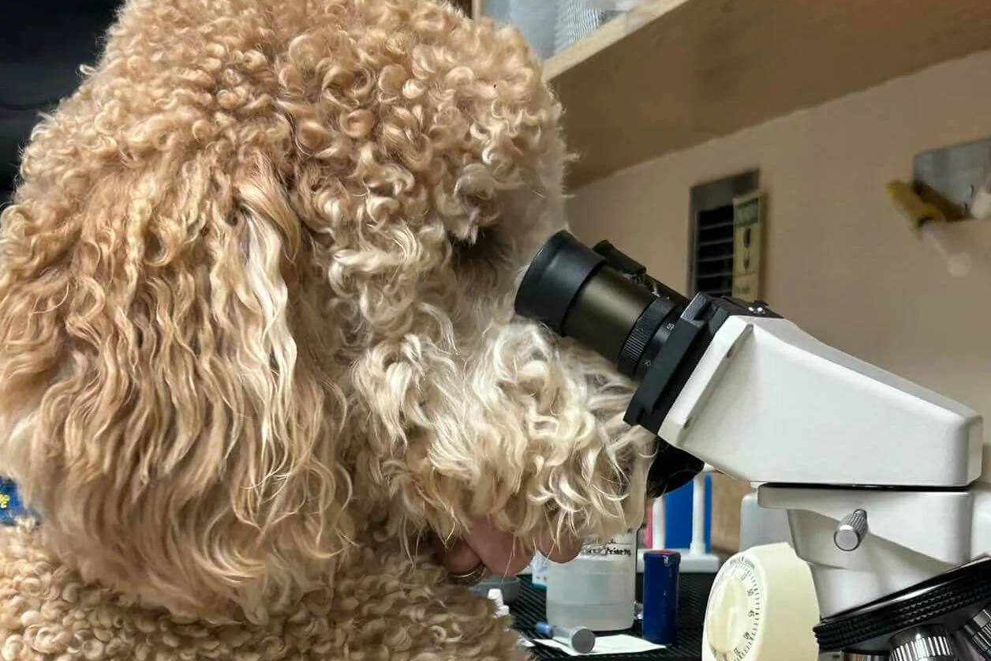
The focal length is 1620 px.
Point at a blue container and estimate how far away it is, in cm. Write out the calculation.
Location: (660, 596)
Edge pixels: (659, 644), (661, 550)
Apparent span = √((661 − 659)² + (644 − 550)²) = 94 px
Physical span ≈ 6.7 cm
Depth = focal length × physical span ÷ apparent span = 1620 × 6.7 ÷ 94 = 115.5 cm
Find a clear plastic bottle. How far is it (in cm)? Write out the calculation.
Location: (595, 586)
Edge pixels: (557, 625), (634, 544)
Apparent span = √((634 − 557)² + (625 − 544)²) = 112 px
Physical span ≈ 8.3 cm
Depth = focal length × physical span ÷ apparent span = 1620 × 8.3 ÷ 112 = 120.1 cm
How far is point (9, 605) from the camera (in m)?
0.773
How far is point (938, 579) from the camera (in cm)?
73.0
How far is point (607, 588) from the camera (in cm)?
119.5
